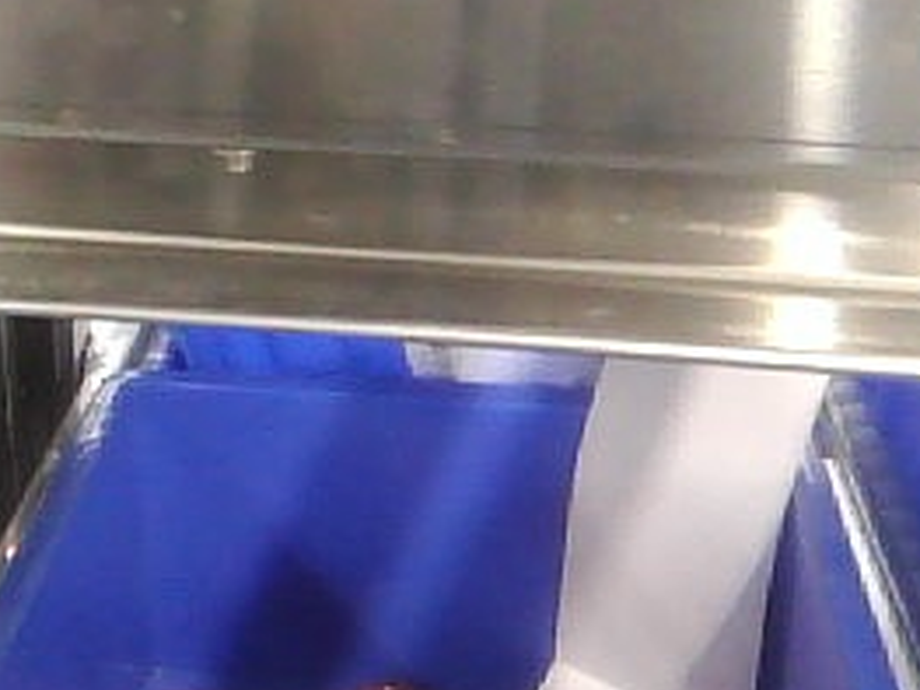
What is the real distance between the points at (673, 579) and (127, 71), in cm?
65.0
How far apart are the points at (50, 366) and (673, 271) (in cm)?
103.6
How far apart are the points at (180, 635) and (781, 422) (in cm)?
34.4
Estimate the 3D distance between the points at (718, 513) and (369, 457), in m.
0.173
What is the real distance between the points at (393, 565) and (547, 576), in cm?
7.9
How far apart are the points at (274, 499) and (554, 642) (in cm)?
16.0
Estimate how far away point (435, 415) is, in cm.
87.3
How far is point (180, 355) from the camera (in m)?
0.937
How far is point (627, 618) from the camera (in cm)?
85.3
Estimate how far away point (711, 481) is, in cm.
80.9
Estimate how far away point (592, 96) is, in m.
0.255
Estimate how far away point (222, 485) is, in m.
0.895
